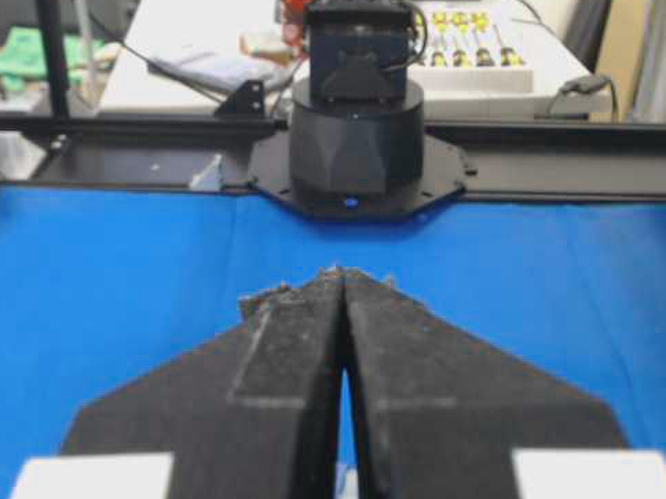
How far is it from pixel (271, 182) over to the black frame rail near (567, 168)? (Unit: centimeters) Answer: 27.3 centimeters
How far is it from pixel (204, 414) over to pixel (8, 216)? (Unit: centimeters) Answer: 72.1 centimeters
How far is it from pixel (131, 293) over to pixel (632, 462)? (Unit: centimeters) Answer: 60.6 centimeters
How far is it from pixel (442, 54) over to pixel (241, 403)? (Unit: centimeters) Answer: 110.3 centimeters
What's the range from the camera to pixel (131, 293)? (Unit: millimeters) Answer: 658 millimeters
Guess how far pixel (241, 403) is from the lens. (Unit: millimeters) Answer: 89 millimeters
